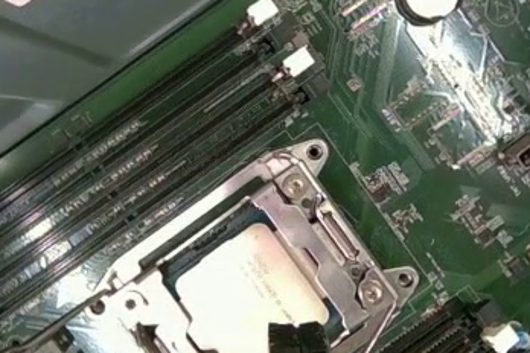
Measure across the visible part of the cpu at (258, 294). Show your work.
True span ≈ 4.3 cm
Edge pixels: (195, 342), (296, 266)
Span in pixels = √((296 − 195)² + (342 − 266)²) = 126 px
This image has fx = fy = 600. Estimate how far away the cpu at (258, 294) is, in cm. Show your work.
Depth = focal length × true span ÷ span in pixels = 600 × 4.3 ÷ 126 = 20.5 cm
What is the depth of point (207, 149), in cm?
21.2
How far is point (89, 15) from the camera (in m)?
0.142
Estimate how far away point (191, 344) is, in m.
0.205
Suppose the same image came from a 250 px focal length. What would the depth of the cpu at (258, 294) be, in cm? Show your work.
Depth = focal length × true span ÷ span in pixels = 250 × 4.3 ÷ 126 = 8.5 cm
